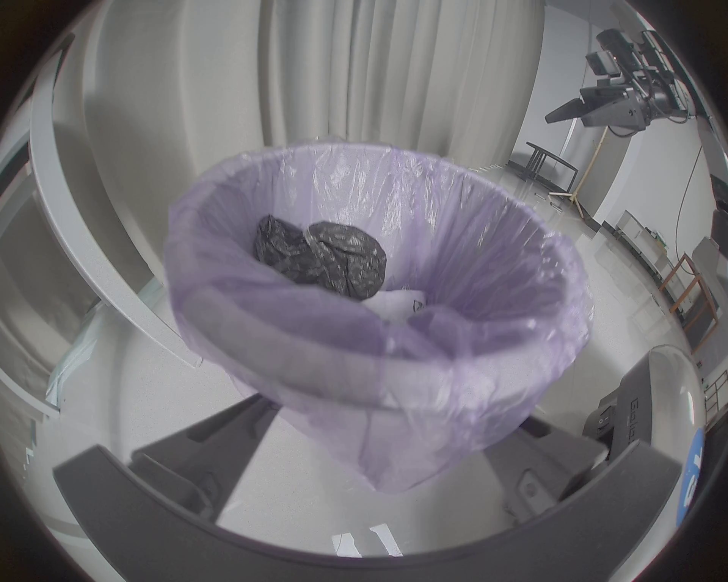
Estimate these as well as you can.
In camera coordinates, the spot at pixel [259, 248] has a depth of 142 mm.
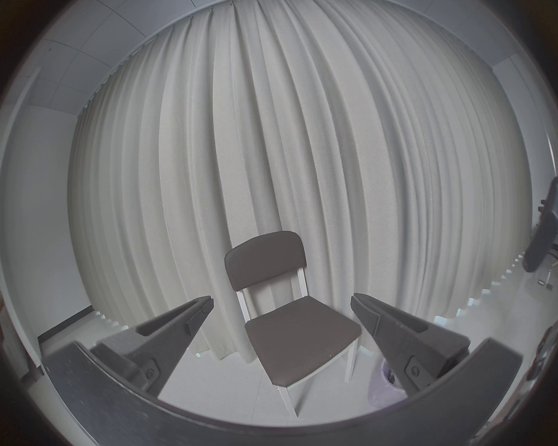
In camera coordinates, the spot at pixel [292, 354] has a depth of 416 mm.
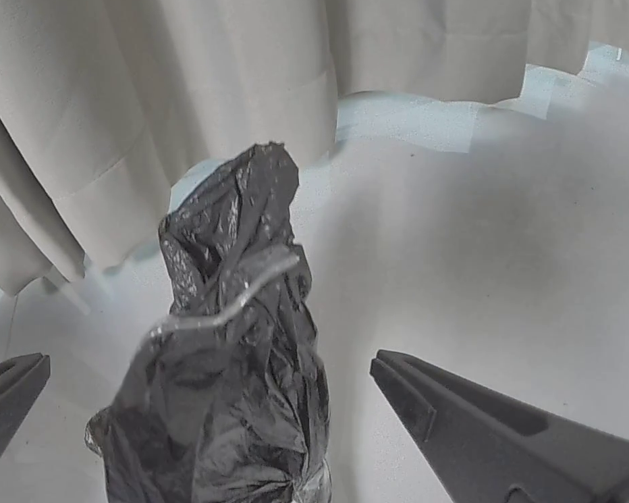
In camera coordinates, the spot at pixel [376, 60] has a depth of 342 mm.
